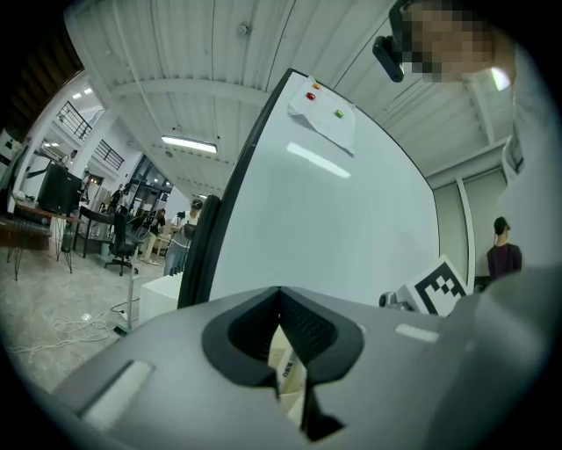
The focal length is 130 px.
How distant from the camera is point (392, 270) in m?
0.279

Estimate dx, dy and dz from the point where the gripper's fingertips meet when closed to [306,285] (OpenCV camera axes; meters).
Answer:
(0.036, 0.046, 0.092)

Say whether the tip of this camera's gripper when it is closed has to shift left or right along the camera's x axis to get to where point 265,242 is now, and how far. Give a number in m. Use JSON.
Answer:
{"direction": "left", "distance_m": 0.029}

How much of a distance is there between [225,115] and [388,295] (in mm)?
2329

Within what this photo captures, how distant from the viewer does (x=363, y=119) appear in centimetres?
35.9

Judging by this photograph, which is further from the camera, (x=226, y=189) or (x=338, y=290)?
(x=338, y=290)

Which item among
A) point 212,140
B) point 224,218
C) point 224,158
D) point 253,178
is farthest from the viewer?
point 224,158

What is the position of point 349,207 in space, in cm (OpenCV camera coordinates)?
(14.2, -3.3, 25.4)

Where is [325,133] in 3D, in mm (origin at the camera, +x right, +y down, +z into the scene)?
(106, -214, 266)

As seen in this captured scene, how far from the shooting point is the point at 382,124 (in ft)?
3.652

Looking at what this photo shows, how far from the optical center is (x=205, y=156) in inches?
95.48

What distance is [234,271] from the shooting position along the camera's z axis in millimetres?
172

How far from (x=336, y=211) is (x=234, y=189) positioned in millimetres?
187

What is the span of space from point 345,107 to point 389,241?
0.441 metres

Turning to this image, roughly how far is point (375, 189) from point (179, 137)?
2.691 m

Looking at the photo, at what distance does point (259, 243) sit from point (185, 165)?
3824 millimetres

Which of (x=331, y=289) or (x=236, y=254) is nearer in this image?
(x=236, y=254)

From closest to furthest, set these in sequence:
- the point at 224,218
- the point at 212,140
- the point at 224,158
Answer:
the point at 224,218, the point at 212,140, the point at 224,158

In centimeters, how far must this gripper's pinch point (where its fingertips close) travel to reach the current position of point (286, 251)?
9.1

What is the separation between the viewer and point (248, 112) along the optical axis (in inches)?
55.72

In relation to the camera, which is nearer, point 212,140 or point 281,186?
point 281,186

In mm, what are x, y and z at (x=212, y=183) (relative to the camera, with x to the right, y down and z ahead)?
(-2015, -1212, 3588)

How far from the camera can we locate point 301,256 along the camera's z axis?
8.13 inches

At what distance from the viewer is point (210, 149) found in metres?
1.873

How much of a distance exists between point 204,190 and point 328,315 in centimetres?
504.7

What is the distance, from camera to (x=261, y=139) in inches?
8.47

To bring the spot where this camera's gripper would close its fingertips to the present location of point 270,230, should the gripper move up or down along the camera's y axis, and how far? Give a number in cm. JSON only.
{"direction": "up", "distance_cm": 4.3}
